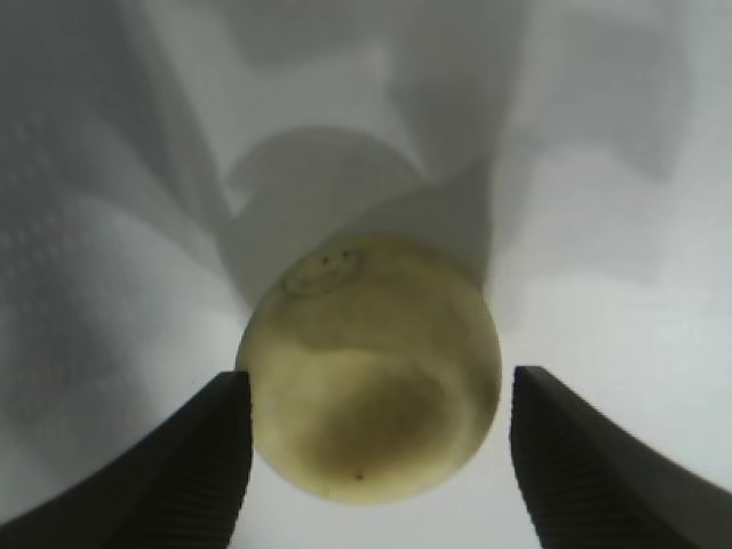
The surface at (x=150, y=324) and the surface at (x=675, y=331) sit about 6 in from each other.
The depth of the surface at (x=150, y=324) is 7 in.
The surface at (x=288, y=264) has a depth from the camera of 6 in.
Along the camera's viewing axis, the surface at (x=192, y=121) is 6 in out.
